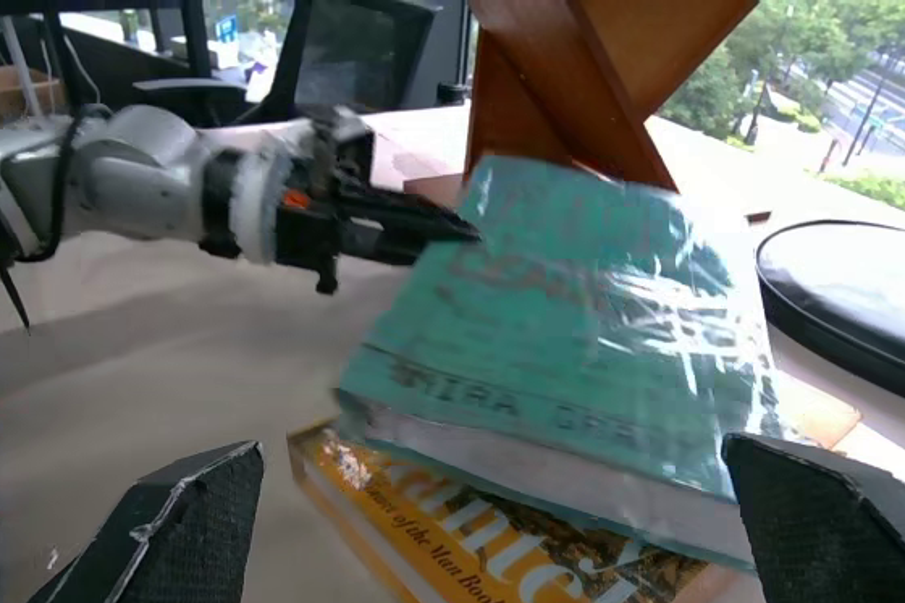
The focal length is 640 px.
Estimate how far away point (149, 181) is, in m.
0.298
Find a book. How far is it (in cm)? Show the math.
Position in the image: (569, 359)
Edge pixels: (402, 290), (779, 406)
Apparent span = √((779 − 402)² + (406 − 290)²) = 394 px
Real span ≈ 14.5 cm
Distance = focal length × real span ÷ apparent span = 640 × 14.5 ÷ 394 = 23.6 cm
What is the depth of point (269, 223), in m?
0.301
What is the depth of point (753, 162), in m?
0.682
